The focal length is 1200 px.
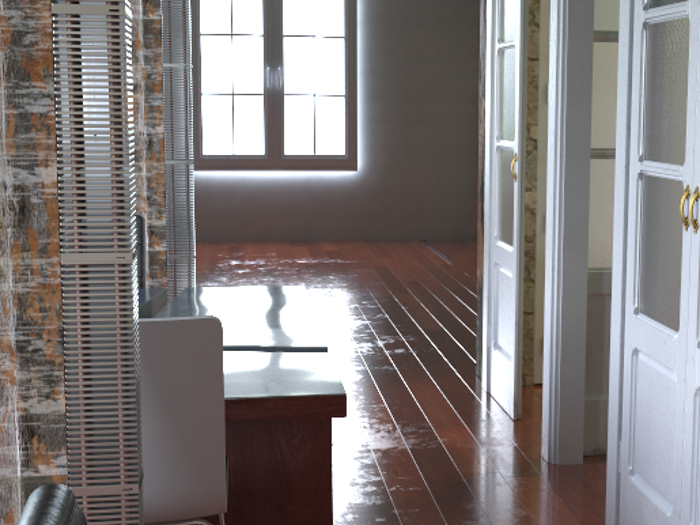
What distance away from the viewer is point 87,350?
2.04m

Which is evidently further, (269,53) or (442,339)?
(269,53)

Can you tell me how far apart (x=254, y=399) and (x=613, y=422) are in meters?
1.34

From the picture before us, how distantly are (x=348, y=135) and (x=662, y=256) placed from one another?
8446 millimetres

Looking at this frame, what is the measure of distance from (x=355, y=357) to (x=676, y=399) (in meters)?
3.35

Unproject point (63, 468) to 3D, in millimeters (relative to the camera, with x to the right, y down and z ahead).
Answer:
(-481, 348, 2087)

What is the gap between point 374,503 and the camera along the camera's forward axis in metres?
4.08

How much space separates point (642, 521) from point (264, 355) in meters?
1.21

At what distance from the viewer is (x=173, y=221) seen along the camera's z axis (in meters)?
5.13

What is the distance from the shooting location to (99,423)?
2064 millimetres

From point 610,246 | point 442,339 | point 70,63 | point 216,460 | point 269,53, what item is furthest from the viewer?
point 269,53

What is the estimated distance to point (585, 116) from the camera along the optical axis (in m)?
4.31

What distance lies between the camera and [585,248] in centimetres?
437

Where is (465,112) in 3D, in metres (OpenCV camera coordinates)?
(1.14, -1.48, 11.82)

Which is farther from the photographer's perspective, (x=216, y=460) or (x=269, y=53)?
(x=269, y=53)

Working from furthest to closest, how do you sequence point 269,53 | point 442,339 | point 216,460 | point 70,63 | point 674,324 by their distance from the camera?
point 269,53 > point 442,339 > point 674,324 > point 216,460 > point 70,63

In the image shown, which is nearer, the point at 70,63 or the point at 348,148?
the point at 70,63

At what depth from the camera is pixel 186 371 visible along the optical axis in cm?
246

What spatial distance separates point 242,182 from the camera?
11712 mm

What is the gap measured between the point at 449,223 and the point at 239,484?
28.7 feet

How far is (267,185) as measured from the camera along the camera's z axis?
11.7 metres

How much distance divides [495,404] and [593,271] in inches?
43.8

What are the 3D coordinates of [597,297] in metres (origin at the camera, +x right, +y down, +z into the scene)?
(0.94, 0.13, 4.52)
